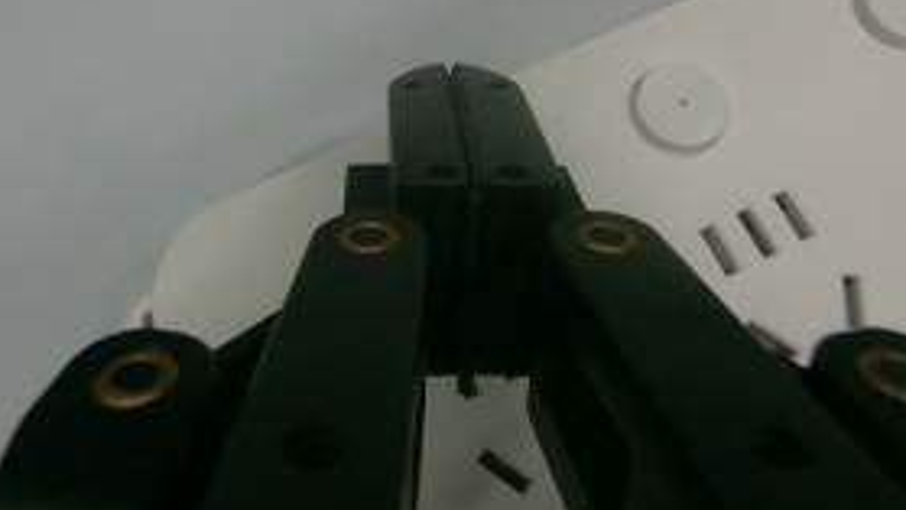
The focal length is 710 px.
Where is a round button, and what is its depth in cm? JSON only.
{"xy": [683, 105], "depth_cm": 11.1}
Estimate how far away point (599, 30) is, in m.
0.15
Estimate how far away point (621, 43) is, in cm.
11.6
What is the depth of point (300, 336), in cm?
6.1
